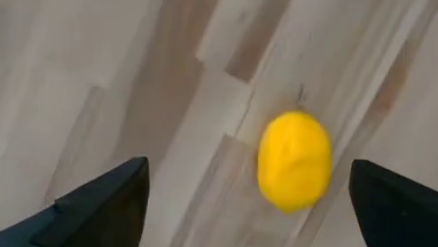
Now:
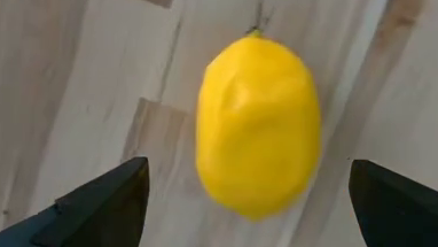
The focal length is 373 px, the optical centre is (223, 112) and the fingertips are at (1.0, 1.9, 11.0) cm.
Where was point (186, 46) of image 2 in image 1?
[255, 106]
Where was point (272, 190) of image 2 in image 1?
[302, 198]
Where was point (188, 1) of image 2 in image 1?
[260, 80]
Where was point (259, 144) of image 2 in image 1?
[298, 172]
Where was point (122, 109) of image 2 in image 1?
[213, 139]
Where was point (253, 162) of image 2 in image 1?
[295, 183]
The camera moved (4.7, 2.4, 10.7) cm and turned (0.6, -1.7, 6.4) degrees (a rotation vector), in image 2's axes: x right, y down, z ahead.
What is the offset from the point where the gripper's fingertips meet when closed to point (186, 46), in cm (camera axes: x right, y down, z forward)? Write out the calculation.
Match in image 1: (255, 106)
Lens distortion: small
With the camera's turn undone = (255, 106) rotated by (-0.6, 1.7, -6.4) degrees = (265, 106)
Shift in x = 265 − 186 = 79 px
Pixels from centre = 265 − 223 = 42 px
Depth = (focal length × move right − pixels from centre × move ahead) ÷ shift = (373 × 4.7 − 42 × 10.7) ÷ 79 = (1753.1 − 449.4) ÷ 79 = 1303.7 ÷ 79 = 16.5 cm
Right of the camera = (x − centre x) × depth ÷ focal length = (186 − 223) × 16.5 ÷ 373 = -1.6 cm
Down from the camera = (y − centre y) × depth ÷ focal length = (46 − 112) × 16.5 ÷ 373 = -2.9 cm
Offset = (right, down, depth) − fingertips = (-1.6, -2.9, 16.5) − (1.0, 1.9, 11.0) = (-2.6, -4.8, 5.5) cm
Between the fingers? no
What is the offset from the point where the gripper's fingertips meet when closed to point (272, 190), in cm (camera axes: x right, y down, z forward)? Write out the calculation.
Match in image 1: (302, 198)
Lens distortion: small
With the camera's turn undone = (302, 198) rotated by (-0.6, 1.7, -6.4) degrees = (323, 193)
Shift in x = 323 − 272 = 51 px
Pixels from centre = 323 − 223 = 100 px
Depth = (focal length × move right − pixels from centre × move ahead) ÷ shift = (373 × 4.7 − 100 × 10.7) ÷ 51 = (1753.1 − 1070) ÷ 51 = 683.1 ÷ 51 = 13.4 cm
Right of the camera = (x − centre x) × depth ÷ focal length = (272 − 223) × 13.4 ÷ 373 = 1.8 cm
Down from the camera = (y − centre y) × depth ÷ focal length = (190 − 112) × 13.4 ÷ 373 = 2.8 cm
Offset = (right, down, depth) − fingertips = (1.8, 2.8, 13.4) − (1.0, 1.9, 11.0) = (0.8, 0.9, 2.4) cm
Between the fingers? no
